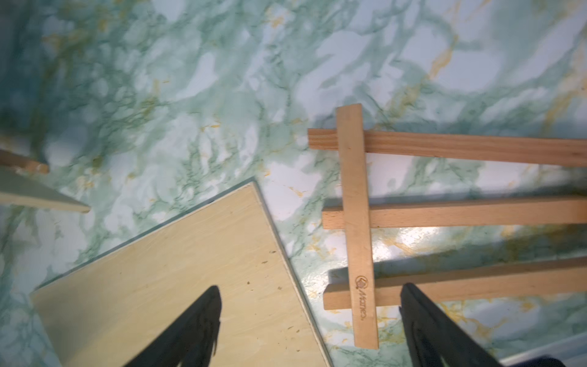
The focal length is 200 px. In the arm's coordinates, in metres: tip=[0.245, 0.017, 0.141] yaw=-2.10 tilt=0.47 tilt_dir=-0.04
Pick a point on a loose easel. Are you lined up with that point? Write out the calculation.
Loose easel: pixel (359, 222)
Spot straight below the gripper: (332, 227)
Gap right in the image ≈ 0.025 m
Gap up in the image ≈ 0.015 m
Image right, in the arm's axes = (cos(yaw), sin(yaw)) = (cos(-2.10), sin(-2.10)) = (-0.505, -0.863)
Image up, in the arm's axes = (-sin(yaw), cos(yaw)) = (0.863, -0.505)
Move = gap right · image right + gap up · image up = 0.025 · (-0.505, -0.863) + 0.015 · (0.863, -0.505) = (0.000, -0.029) m
New position = tip + move = (0.245, 0.017) + (0.000, -0.029) = (0.245, -0.012) m
Distance to move = √(0.000² + (-0.029)²) = 0.029 m
Lined up (within 0.02 m)? 0.029 ≥ 0.02, so no
